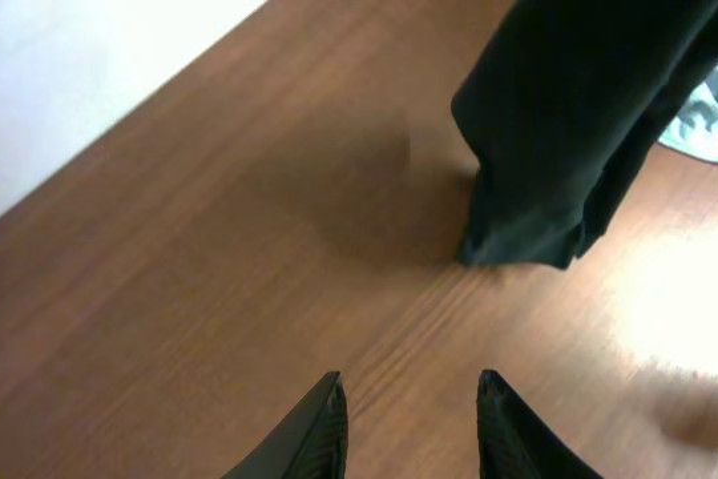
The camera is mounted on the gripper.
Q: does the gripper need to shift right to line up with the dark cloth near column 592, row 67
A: yep
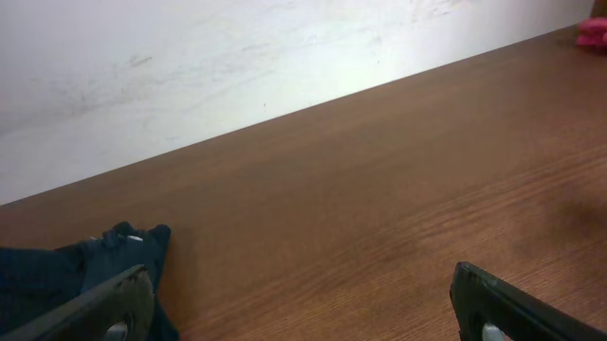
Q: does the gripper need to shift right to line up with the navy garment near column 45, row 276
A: nope
